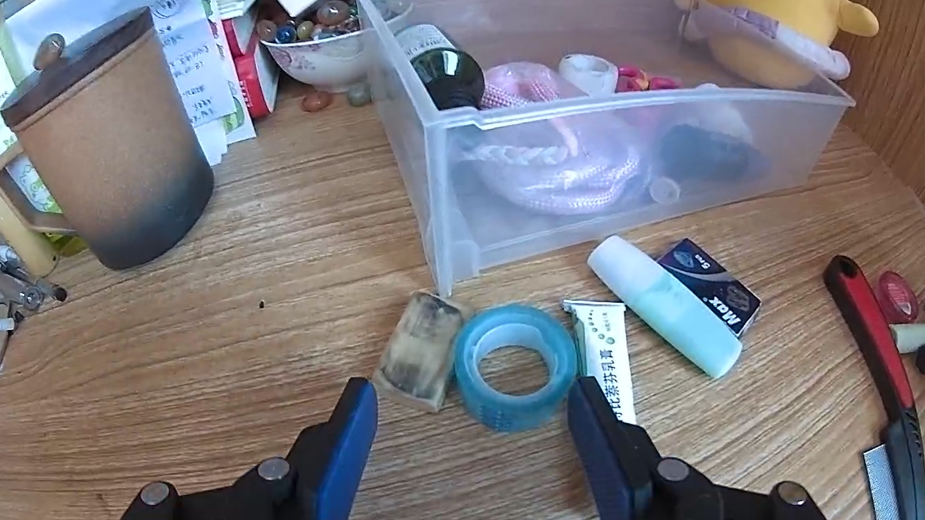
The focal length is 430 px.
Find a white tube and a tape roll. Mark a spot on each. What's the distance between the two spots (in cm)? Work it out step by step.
White tube: pixel (597, 321), depth ≈ 14.8 cm
Tape roll: pixel (516, 324), depth ≈ 14.2 cm
Gap across the image ≈ 3.0 cm
Depth gap = 14.8 − 14.2 = 0.6 cm
Distance = √(gap across the image² + depth gap²) = √(3.0² + 0.6²) = 3.1 cm
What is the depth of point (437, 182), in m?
0.120
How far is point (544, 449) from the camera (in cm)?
12.9
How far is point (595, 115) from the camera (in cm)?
12.0
